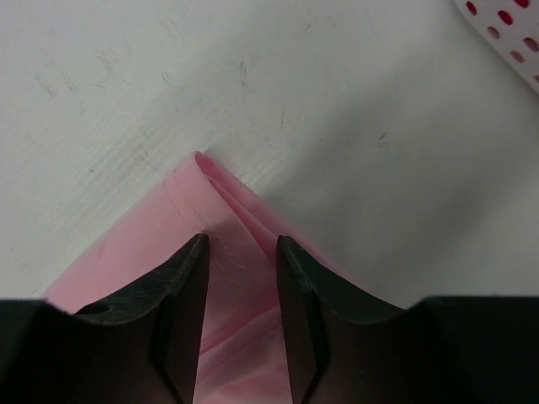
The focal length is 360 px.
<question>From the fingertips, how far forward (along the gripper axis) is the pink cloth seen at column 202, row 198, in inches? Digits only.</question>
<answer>0.6</answer>
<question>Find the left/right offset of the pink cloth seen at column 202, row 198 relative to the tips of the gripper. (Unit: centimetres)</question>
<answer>1.4 to the left</answer>
